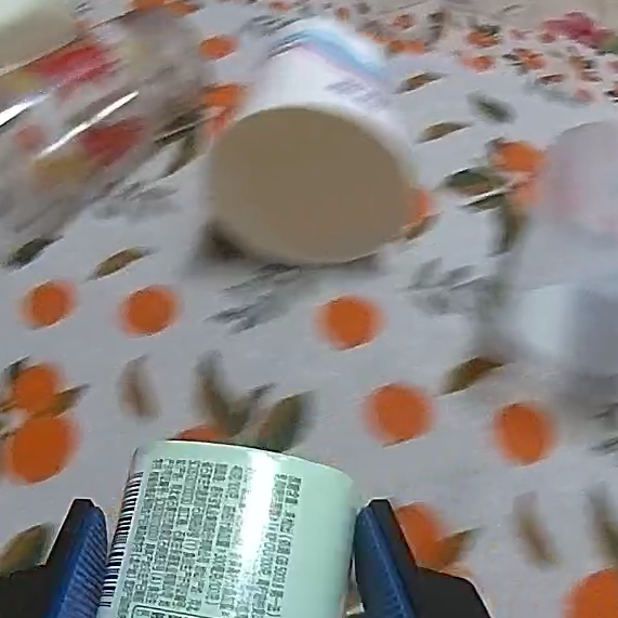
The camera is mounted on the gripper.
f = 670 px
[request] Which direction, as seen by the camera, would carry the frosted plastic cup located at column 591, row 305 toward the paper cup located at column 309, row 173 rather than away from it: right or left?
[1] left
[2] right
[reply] 1
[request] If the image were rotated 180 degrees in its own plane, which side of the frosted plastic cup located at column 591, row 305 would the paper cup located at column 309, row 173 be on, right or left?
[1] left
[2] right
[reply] 2
